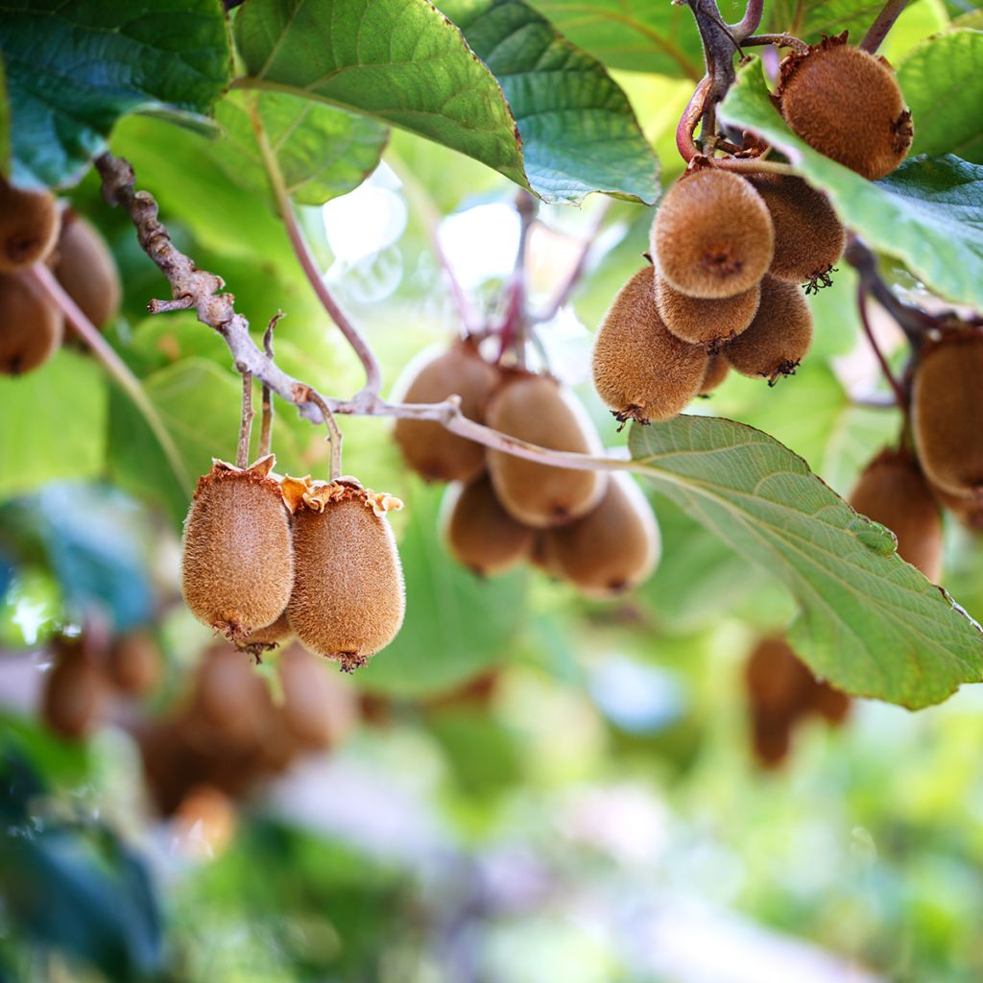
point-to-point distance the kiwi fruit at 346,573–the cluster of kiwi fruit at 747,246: 179mm
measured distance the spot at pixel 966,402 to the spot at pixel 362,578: 263mm
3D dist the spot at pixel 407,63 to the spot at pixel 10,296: 201mm
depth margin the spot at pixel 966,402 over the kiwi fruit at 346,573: 88mm
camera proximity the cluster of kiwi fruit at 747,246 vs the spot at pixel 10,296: The cluster of kiwi fruit at 747,246
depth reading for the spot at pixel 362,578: 587mm
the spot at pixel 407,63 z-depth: 619mm
